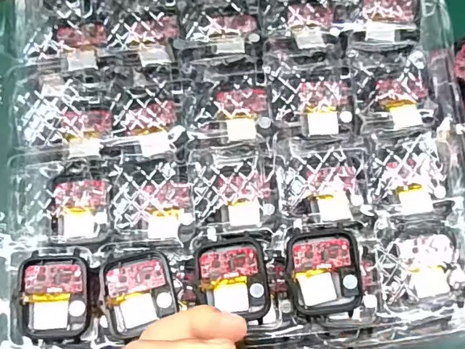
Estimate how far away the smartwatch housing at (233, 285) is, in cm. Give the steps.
Edge pixels: (247, 238), (248, 321)
Physical size ≈ 4.4 cm
Size in pixels = √((248 − 247)² + (321 − 238)²) = 83 px
Focal length ≈ 460 px
Distance from the camera = focal length × physical size / size in pixels = 460 × 4.4 / 83 = 24.4 cm
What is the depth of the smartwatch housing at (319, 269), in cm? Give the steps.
Edge pixels: (324, 232), (324, 315)
Physical size ≈ 4.4 cm
Size in pixels = 315 − 232 = 83 px
Distance from the camera = focal length × physical size / size in pixels = 460 × 4.4 / 83 = 24.4 cm
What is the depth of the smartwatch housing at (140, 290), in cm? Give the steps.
Edge pixels: (117, 259), (137, 336)
Physical size ≈ 4.2 cm
Size in pixels = √((137 − 117)² + (336 − 259)²) = 80 px
Distance from the camera = focal length × physical size / size in pixels = 460 × 4.2 / 80 = 24.1 cm
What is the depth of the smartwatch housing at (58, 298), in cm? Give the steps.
Edge pixels: (53, 256), (53, 340)
Physical size ≈ 4.6 cm
Size in pixels = 340 − 256 = 84 px
Distance from the camera = focal length × physical size / size in pixels = 460 × 4.6 / 84 = 25.2 cm
